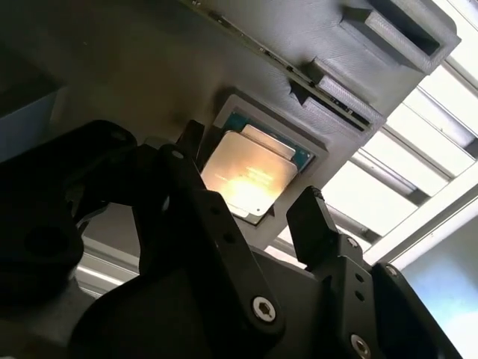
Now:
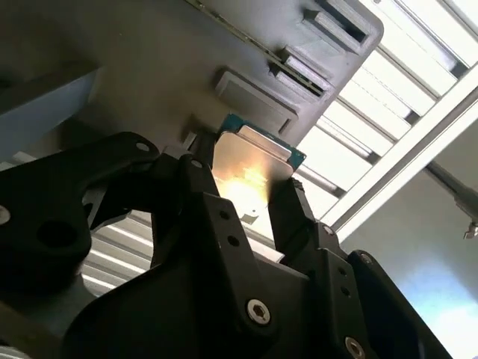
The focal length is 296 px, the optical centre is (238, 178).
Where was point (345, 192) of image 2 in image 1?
[380, 237]
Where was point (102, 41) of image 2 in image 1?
[61, 54]
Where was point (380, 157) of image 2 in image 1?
[429, 197]
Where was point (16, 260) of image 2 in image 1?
on the gripper
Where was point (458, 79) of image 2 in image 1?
out of view
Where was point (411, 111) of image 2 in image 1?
[474, 139]
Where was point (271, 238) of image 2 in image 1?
hidden
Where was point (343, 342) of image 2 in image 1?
on the gripper
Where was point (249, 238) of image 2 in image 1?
hidden
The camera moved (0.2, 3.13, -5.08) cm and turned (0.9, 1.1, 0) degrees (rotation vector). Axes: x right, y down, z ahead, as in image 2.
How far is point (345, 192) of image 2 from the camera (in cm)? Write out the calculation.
In image 1: (380, 237)
Lens distortion: small
Without the rotation = (380, 237) rotated by (-0.9, -1.1, 0) degrees = (374, 241)
Parallax in y = 241 - 192 = 49 px
Pixels from centre = 241 - 178 = 63 px
Depth = (focal length * move down - pixels from centre * move ahead) / parallax = (296 * 3.13 - 63 * (-5.08)) / 49 = (926.48 - (-320.04)) / 49 = 1246.52 / 49 = 25.4 cm
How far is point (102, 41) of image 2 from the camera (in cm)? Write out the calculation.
In image 1: (61, 54)
Lens distortion: small
Without the rotation = (61, 54) rotated by (-0.9, -1.1, 0) degrees = (54, 58)
Parallax in x = 54 - 102 = -48 px
Pixels from centre = 54 - 238 = -184 px
Depth = (focal length * move right - pixels from centre * move ahead) / parallax = (296 * 0.2 - (-184) * (-5.08)) / (-48) = (59.2 - 934.72) / (-48) = -875.52 / (-48) = 18.2 cm
